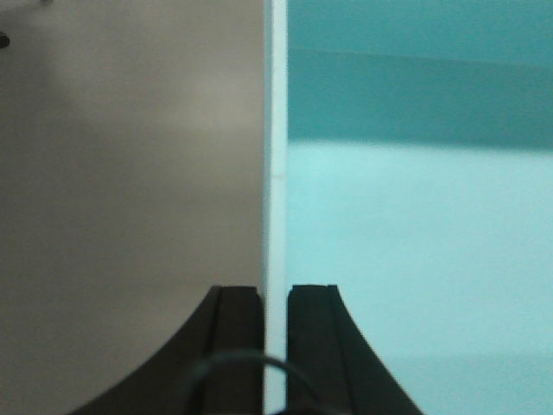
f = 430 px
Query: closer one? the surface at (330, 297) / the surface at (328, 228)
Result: the surface at (330, 297)
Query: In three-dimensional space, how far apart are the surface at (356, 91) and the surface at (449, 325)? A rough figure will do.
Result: 119 mm
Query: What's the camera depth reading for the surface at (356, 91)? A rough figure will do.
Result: 218 mm
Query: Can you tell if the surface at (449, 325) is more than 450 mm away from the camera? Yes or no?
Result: no
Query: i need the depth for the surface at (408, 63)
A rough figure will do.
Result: 224 mm
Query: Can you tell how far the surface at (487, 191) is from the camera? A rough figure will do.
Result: 207 mm
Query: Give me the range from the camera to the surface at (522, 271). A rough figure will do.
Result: 211 mm
